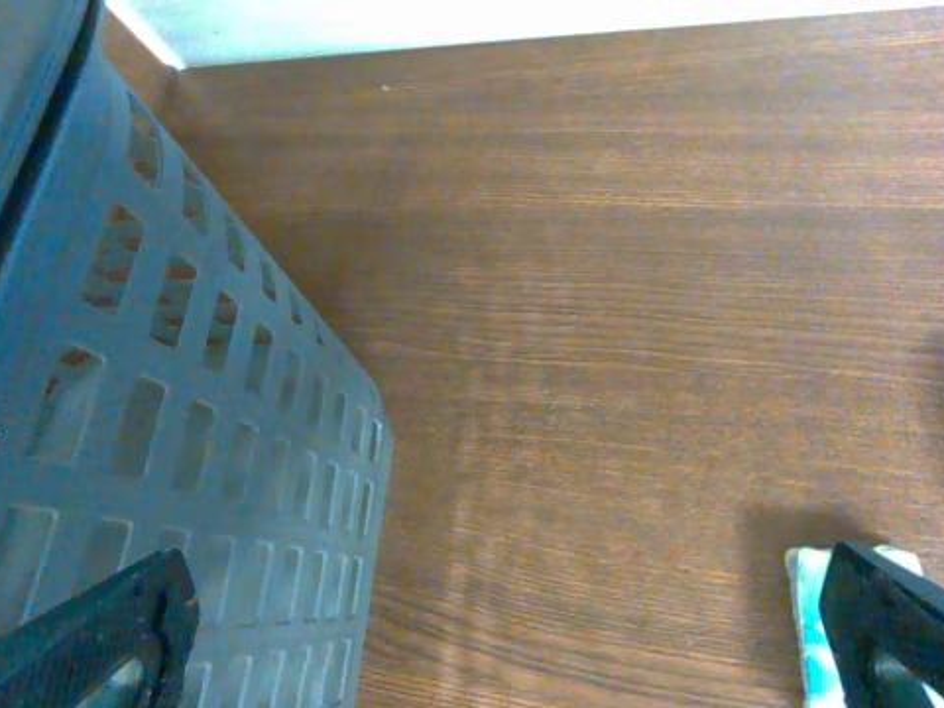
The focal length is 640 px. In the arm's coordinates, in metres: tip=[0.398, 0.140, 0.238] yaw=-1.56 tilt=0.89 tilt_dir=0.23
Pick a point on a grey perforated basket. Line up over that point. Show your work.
Grey perforated basket: at (150, 413)
Going straight down, the gripper lands at: (640, 614)
Offset right in the picture ≈ -0.104 m
Offset up in the picture ≈ 0.044 m
Picture right, in the arm's axes = (cos(yaw), sin(yaw)) = (cos(-1.56), sin(-1.56)) = (0.011, -1.000)
Picture up, in the arm's axes = (-sin(yaw), cos(yaw)) = (1.000, 0.011)
Move = offset right × picture right + offset up × picture up = -0.104 × (0.011, -1.000) + 0.044 × (1.000, 0.011) = (0.043, 0.104) m
New position = tip + move = (0.398, 0.140) + (0.043, 0.104) = (0.441, 0.244) m
Distance to move = √(0.043² + 0.104²) = 0.113 m
Lined up before moving (within 0.02 m)? 0.113 ≥ 0.02, so no
